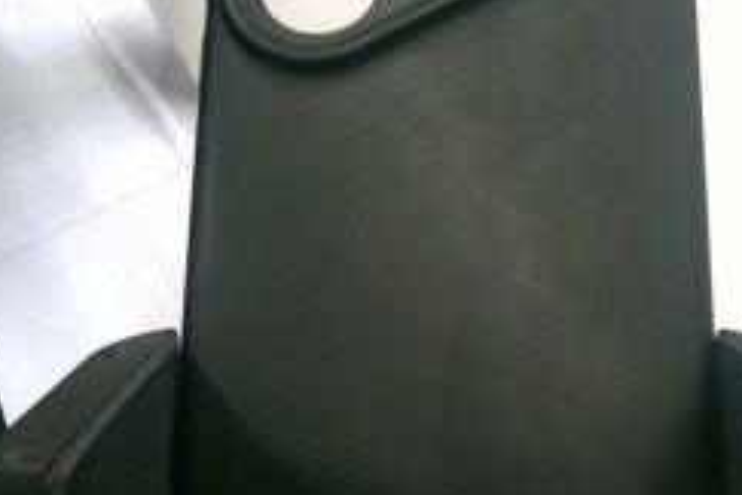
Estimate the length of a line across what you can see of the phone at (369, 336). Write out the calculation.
Real span ≈ 6.7 cm
Endpoints: (184, 336), (712, 336)
Span in pixels = 712 − 184 = 528 px
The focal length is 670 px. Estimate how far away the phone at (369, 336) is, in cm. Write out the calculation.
Distance = focal length × real span ÷ span in pixels = 670 × 6.7 ÷ 528 = 8.5 cm
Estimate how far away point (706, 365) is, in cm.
8.4
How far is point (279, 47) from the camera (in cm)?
8.5
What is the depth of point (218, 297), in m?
0.084
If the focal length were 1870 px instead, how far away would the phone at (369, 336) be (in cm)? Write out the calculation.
Distance = focal length × real span ÷ span in pixels = 1870 × 6.7 ÷ 528 = 23.7 cm
